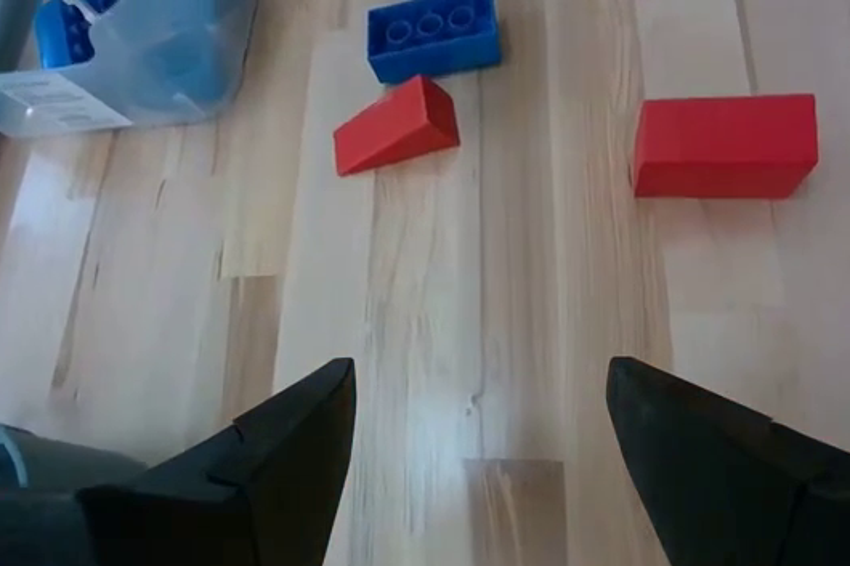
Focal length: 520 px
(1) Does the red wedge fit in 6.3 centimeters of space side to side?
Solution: yes
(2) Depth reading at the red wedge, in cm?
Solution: 24.8 centimeters
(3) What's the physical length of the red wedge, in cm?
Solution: 6.4 centimeters
